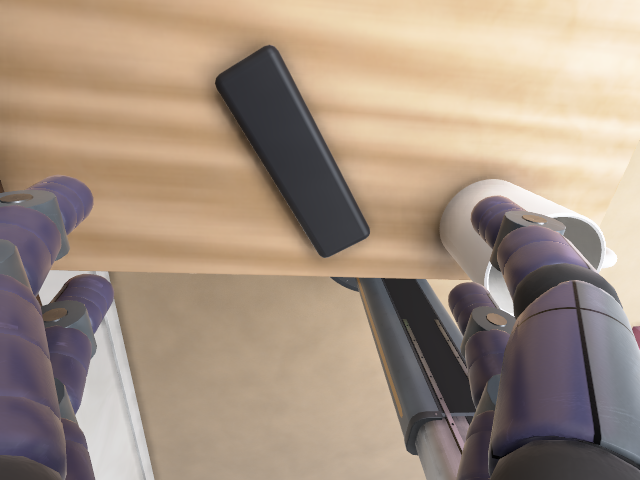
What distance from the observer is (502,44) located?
272 mm

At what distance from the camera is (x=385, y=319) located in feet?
3.23

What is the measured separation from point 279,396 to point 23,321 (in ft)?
7.36

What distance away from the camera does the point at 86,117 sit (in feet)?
0.90

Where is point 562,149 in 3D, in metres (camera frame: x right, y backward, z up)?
(0.221, -0.313, 0.083)

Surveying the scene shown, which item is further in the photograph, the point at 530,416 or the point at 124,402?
the point at 124,402

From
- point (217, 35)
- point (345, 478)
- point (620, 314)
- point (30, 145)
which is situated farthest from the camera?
point (345, 478)

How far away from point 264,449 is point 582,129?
8.418 feet

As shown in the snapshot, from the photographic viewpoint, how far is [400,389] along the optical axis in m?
0.79

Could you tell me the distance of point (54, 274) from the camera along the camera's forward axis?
1.29m

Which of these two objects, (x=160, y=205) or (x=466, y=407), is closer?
(x=160, y=205)

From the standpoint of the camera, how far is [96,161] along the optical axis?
0.29m

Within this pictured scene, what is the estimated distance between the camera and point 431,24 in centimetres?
26.2

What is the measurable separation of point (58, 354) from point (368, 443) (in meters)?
2.65

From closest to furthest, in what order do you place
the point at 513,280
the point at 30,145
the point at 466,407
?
1. the point at 513,280
2. the point at 30,145
3. the point at 466,407

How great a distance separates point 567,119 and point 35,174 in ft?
1.51

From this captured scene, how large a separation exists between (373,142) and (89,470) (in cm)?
27.6

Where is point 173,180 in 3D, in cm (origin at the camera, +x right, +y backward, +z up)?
(-12.8, -29.9, 5.2)

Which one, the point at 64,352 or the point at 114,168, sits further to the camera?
the point at 114,168

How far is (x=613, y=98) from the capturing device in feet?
0.97

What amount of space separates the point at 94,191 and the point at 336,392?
6.833ft

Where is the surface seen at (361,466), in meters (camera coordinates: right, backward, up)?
(0.297, -2.459, -1.623)

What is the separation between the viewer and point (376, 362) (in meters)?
2.03
